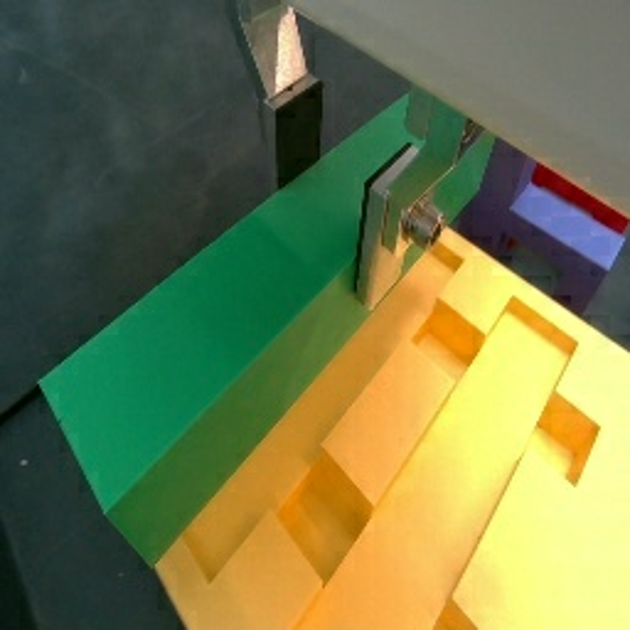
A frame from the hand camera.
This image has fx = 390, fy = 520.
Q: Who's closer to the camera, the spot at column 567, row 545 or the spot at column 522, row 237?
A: The spot at column 567, row 545.
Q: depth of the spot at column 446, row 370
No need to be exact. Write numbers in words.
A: Twenty-three centimetres.
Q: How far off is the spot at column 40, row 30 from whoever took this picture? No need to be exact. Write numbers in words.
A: Twenty-six centimetres.
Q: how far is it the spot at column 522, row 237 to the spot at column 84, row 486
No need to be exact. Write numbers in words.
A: Thirty centimetres.
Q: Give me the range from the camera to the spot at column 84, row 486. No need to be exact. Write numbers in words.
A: Twenty-three centimetres.
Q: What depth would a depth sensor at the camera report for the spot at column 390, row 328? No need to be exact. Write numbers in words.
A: Twenty-four centimetres.
